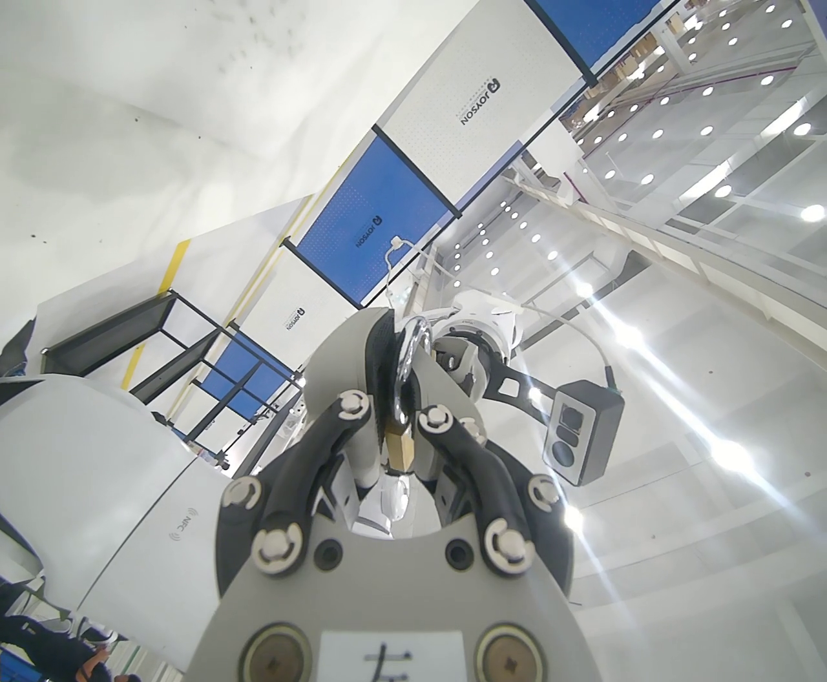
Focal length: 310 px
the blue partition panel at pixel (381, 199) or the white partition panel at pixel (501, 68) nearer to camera The white partition panel is nearer the lens.
